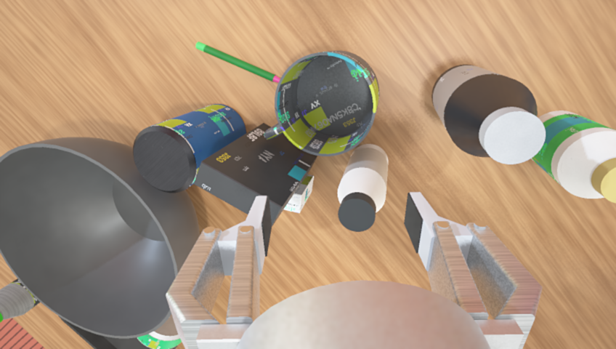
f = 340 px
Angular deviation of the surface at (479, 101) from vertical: 24°
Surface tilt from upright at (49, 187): 24°
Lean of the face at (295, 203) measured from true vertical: 90°
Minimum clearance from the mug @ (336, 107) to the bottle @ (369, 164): 0.7 in
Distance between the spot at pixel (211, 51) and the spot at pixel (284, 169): 6.5 in
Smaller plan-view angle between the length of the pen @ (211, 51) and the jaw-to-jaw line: 23°
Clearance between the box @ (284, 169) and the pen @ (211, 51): 2.0 in
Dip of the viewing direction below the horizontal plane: 64°
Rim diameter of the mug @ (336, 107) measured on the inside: 3.5 in
